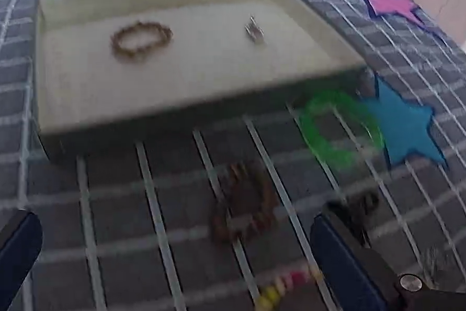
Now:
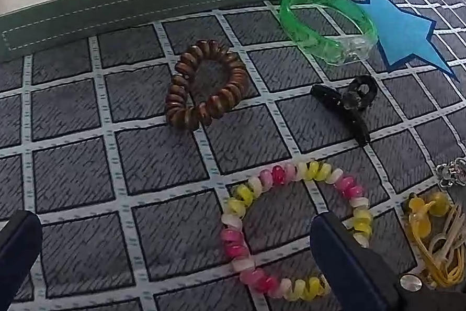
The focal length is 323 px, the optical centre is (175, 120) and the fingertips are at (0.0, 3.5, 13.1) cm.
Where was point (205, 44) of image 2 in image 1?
[241, 167]
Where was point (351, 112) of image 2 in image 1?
[357, 224]
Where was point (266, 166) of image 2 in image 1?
[288, 267]
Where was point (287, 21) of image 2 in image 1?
[308, 131]
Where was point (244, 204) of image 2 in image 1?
[271, 303]
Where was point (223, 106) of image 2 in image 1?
[258, 227]
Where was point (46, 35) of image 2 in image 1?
[99, 143]
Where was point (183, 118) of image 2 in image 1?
[227, 236]
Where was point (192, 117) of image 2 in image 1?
[233, 234]
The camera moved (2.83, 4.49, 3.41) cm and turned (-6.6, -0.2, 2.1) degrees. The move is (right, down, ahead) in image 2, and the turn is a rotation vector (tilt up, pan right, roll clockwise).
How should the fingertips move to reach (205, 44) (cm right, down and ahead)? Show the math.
Same point in image 1: (241, 167)
Lens distortion: small
Without the rotation = (241, 167) rotated by (6.6, 0.2, -2.1) degrees = (243, 127)
Parallax in y = 127 − 44 = 83 px
Pixels from centre = 127 − 120 = 7 px
Depth = (focal length × move down − pixels from centre × move ahead) / parallax = (323 × 4.49 − 7 × 3.41) / 83 = (1450.27 − 23.87) / 83 = 1426.4 / 83 = 17.2 cm
Right of the camera = (x − centre x) × depth / focal length = (205 − 175) × 17.2 / 323 = 1.6 cm
Down from the camera = (y − centre y) × depth / focal length = (44 − 120) × 17.2 / 323 = -4.0 cm
From the fingertips = (right, down, depth) − fingertips = (1.6, -4.0, 17.2) − (0.0, 3.5, 13.1) = (1.6, -7.5, 4.1) cm
Between the fingers? no
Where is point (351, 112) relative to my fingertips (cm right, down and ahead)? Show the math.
Same point in image 1: (357, 224)
Lens distortion: too large to triangulate
Depth by eye ≈ 15.4 cm
Right of the camera ≈ 9.4 cm
Down from the camera ≈ -0.4 cm
From the fingertips = (right, down, depth) − fingertips = (9.4, -0.4, 15.4) − (0.0, 3.5, 13.1) = (9.4, -3.9, 2.3) cm
Between the fingers? no
